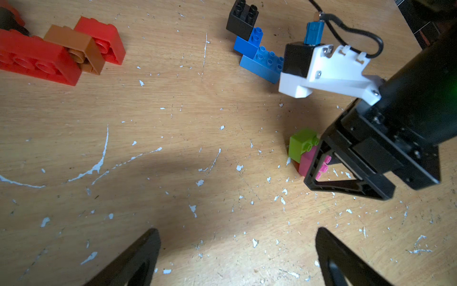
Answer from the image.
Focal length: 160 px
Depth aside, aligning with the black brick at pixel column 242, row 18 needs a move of 1 cm to the right and 13 cm up.
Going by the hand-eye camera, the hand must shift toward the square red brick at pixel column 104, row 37 up.
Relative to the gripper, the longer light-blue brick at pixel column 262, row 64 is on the right.
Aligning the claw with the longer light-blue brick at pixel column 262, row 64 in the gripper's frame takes 4 cm to the right and 8 cm up.
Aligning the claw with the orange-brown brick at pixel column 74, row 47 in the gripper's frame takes 15 cm to the left and 10 cm up.
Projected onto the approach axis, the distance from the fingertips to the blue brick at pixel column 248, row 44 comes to 18 cm.
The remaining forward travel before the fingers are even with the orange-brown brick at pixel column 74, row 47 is 11 cm.
